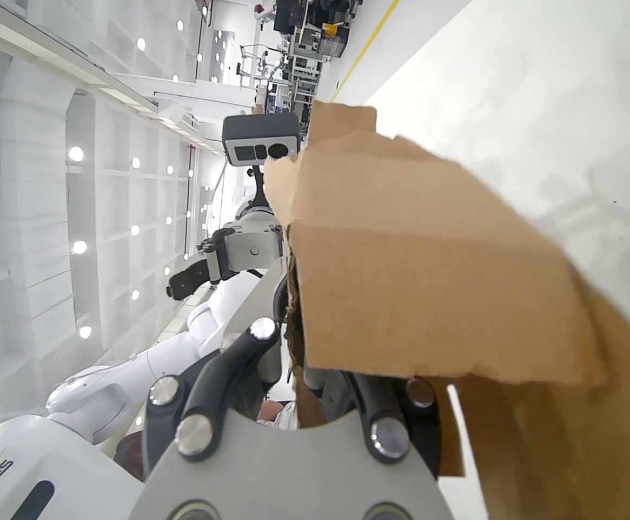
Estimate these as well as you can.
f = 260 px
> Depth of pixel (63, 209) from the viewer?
Roughly 3.45 m
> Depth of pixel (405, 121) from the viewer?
Roughly 0.40 m
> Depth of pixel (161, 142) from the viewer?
Roughly 5.42 m
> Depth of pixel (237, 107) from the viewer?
Roughly 4.66 m
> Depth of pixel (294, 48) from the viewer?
Roughly 3.71 m
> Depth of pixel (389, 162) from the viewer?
Roughly 0.10 m
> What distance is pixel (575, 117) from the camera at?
Roughly 0.16 m
